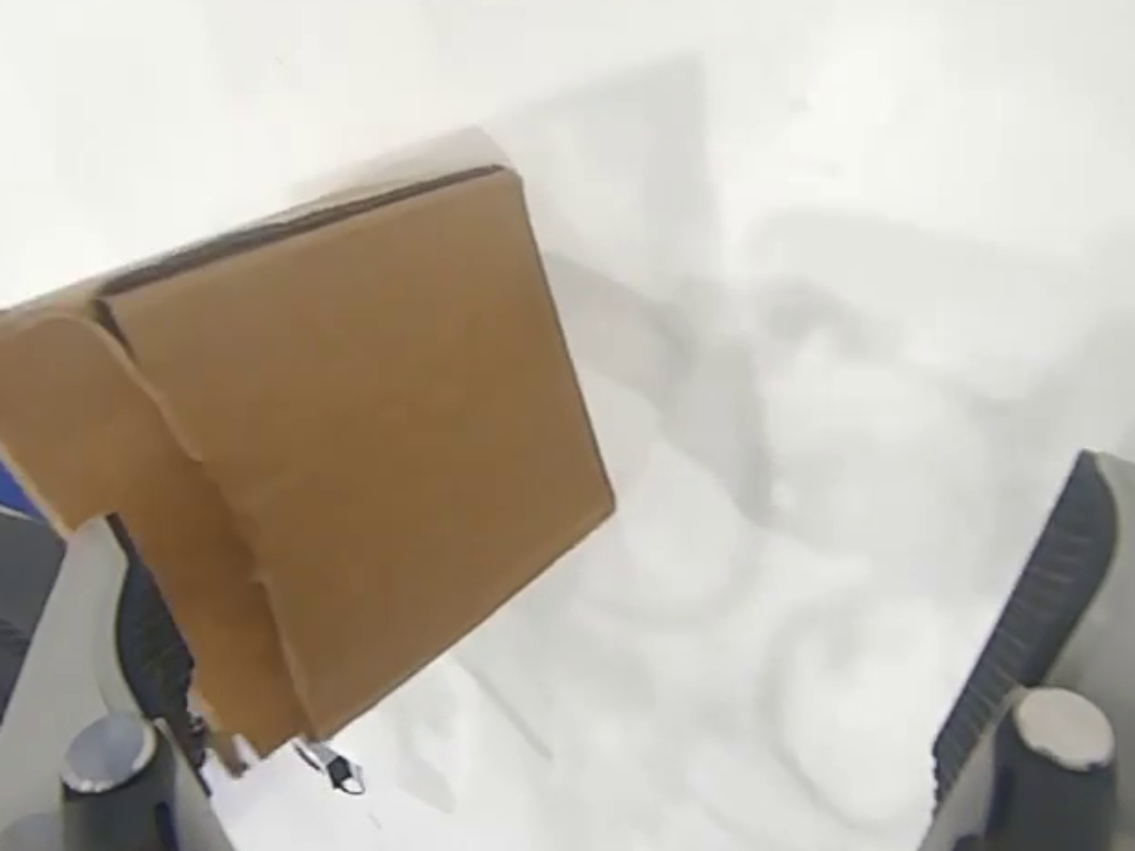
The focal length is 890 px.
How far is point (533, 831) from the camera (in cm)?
29.7
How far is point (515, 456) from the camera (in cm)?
17.3
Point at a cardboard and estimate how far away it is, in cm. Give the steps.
Location: (333, 421)
Edges: (212, 242), (370, 706)
Span in the image = √((370 − 212)² + (706 − 242)²) = 490 px
Physical span ≈ 8.7 cm
Depth = focal length × physical span / span in the image = 890 × 8.7 / 490 = 15.8 cm
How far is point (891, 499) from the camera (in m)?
0.144
